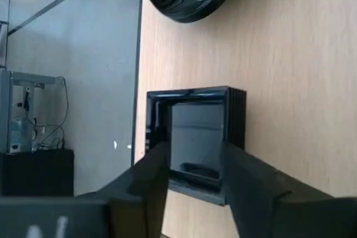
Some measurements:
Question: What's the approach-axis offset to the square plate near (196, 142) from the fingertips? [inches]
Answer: 0.8 in.

